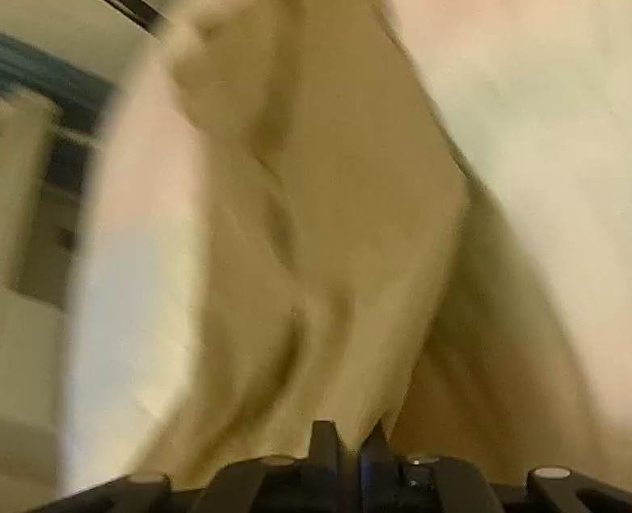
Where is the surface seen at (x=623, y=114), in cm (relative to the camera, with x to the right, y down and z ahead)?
(14.9, -7.2, 26.3)

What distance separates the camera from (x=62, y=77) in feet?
7.101

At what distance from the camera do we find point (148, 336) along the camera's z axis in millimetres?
572

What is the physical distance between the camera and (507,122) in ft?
1.030

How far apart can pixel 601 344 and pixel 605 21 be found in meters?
0.178

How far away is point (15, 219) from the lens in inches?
68.28

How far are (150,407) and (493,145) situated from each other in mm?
379

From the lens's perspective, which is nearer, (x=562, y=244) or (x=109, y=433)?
(x=562, y=244)

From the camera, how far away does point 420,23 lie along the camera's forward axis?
15.76 inches

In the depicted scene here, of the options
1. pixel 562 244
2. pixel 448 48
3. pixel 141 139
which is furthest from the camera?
pixel 141 139

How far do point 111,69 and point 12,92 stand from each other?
0.406m

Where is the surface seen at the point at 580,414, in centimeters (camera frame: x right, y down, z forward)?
(11.0, 6.4, 22.8)

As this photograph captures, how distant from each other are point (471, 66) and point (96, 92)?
2203 millimetres

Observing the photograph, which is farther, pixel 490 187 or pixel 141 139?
pixel 141 139

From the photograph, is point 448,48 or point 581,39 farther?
point 448,48

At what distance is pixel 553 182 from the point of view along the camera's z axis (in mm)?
281

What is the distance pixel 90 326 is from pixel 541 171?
598 mm

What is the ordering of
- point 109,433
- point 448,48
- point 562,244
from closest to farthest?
1. point 562,244
2. point 448,48
3. point 109,433

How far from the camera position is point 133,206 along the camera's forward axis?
0.722 m

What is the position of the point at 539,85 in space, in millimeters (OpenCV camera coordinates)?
(121, -95, 306)

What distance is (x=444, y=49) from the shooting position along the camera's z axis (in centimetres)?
37.2

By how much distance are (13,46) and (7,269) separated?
3.262 feet

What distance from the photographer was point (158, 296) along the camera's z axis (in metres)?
0.582
